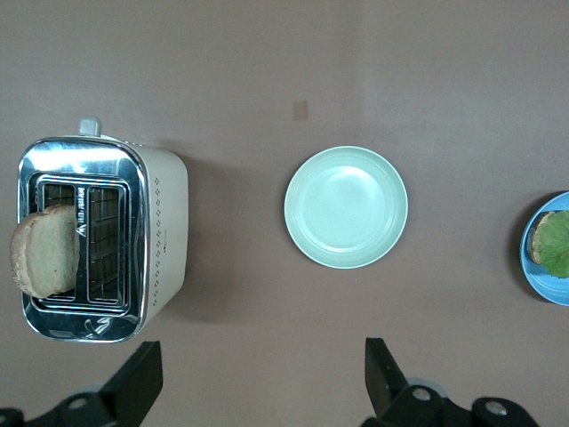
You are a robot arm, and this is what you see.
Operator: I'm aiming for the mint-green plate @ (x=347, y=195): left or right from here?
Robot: right
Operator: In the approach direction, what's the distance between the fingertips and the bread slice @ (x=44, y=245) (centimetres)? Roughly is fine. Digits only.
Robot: 22
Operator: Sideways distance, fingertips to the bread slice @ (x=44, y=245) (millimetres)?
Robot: 262 left
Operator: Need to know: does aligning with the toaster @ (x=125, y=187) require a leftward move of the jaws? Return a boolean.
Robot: true
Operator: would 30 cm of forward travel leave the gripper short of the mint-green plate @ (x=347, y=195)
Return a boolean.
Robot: true
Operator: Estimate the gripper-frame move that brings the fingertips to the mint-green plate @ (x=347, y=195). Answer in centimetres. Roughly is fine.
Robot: 11 right, 6 up and 41 forward
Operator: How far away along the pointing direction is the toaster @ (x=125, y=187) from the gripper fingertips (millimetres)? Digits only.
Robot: 236
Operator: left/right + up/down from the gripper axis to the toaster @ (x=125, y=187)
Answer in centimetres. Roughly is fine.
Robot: 18 left and 8 up
